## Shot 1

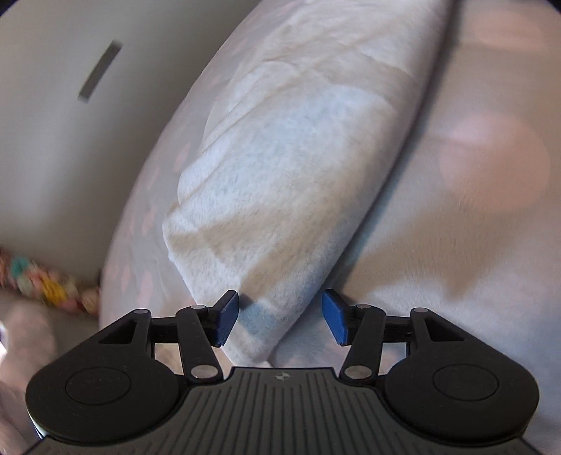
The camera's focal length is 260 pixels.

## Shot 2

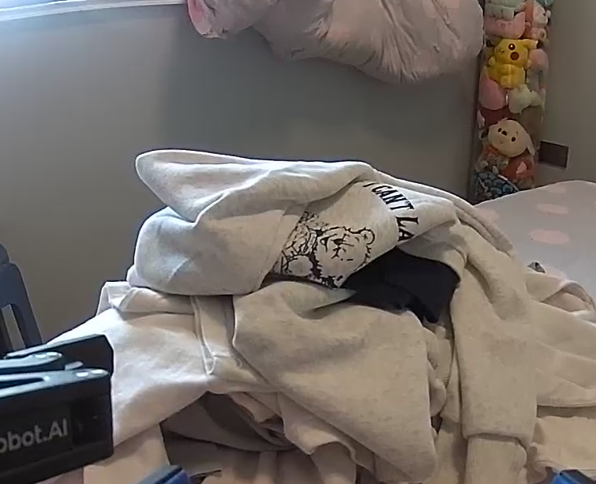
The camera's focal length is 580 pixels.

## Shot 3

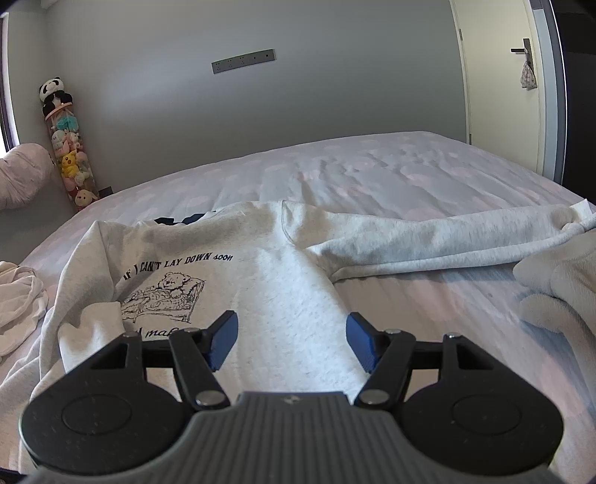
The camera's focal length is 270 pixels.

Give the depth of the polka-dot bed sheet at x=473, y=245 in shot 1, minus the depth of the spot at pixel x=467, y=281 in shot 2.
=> -0.38 m.
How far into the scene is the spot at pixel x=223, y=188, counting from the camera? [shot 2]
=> 0.43 m.
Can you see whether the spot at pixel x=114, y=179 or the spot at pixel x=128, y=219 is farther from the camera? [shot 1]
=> The spot at pixel x=114, y=179.
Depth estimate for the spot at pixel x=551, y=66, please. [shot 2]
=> 2.11 m.
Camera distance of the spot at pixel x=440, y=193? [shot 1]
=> 0.12 m.
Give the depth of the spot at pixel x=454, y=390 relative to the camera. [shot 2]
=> 0.41 m.
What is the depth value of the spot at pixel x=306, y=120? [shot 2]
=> 1.77 m.
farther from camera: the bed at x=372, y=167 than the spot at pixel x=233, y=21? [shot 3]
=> No.
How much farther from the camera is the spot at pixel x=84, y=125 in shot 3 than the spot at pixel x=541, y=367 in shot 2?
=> 1.07 m.
